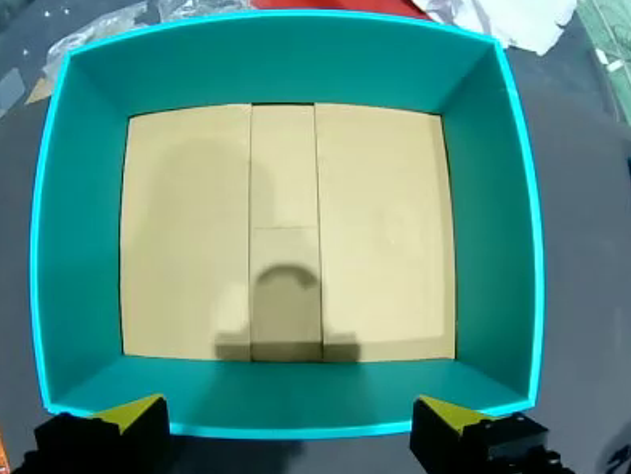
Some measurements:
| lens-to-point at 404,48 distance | 25.3 cm |
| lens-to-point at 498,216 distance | 25.6 cm |
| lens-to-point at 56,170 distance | 20.9 cm |
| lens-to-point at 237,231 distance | 32.7 cm |
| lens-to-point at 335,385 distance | 25.3 cm |
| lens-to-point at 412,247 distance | 33.7 cm |
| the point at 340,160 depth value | 34.1 cm |
